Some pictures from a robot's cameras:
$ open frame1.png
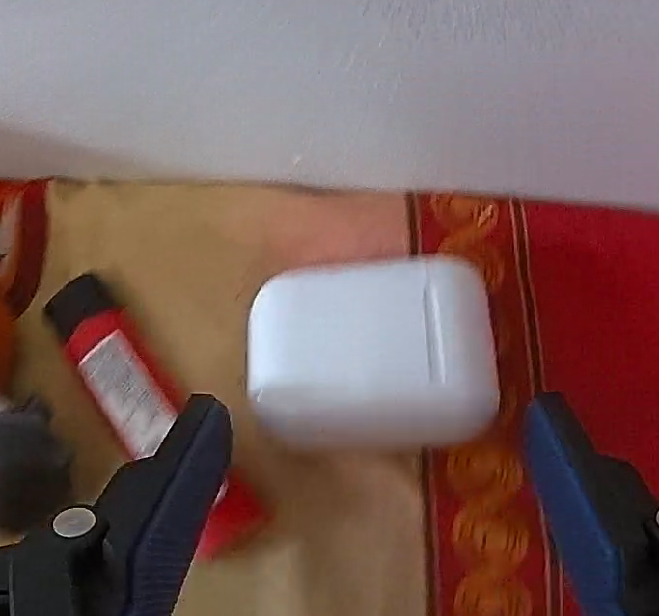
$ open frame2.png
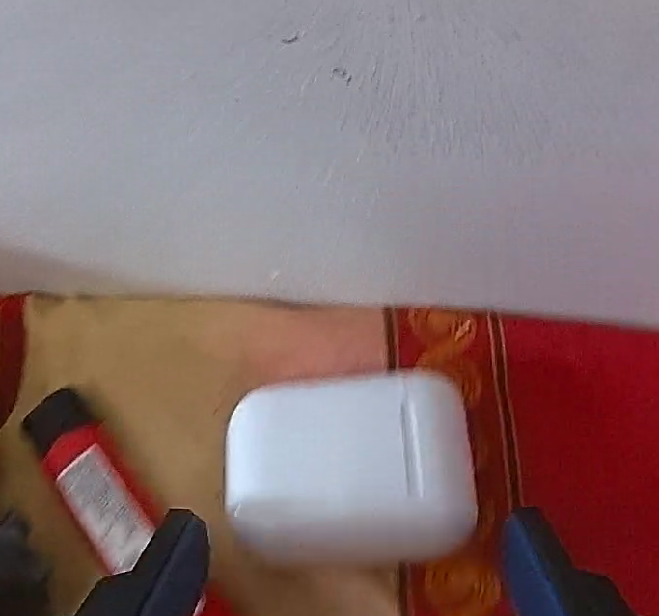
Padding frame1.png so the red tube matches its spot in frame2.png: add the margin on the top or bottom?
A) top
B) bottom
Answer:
A)
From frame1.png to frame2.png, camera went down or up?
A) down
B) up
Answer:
B)
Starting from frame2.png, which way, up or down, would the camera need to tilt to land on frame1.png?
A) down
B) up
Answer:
A)
